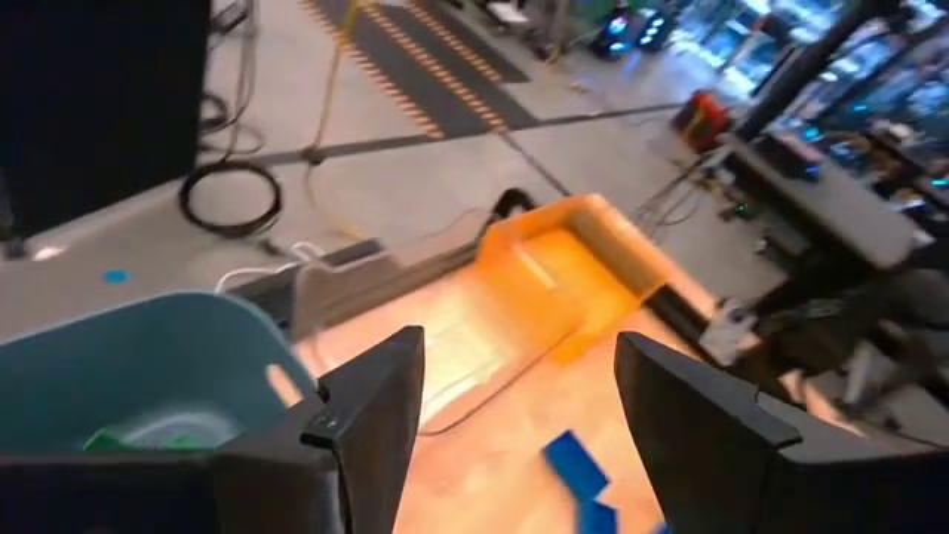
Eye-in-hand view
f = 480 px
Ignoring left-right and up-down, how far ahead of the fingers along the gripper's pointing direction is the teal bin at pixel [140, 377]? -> 18.3 centimeters
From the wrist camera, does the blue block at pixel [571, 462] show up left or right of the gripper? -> right
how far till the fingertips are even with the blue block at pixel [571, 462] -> 27.9 centimeters
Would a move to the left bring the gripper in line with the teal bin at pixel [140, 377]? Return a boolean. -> true
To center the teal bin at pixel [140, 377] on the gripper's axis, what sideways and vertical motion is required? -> left: 24.2 centimeters, down: 12.3 centimeters
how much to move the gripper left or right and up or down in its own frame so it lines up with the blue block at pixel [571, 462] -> right: 7.9 centimeters, down: 27.8 centimeters
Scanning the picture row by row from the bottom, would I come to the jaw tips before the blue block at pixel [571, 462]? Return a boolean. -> false
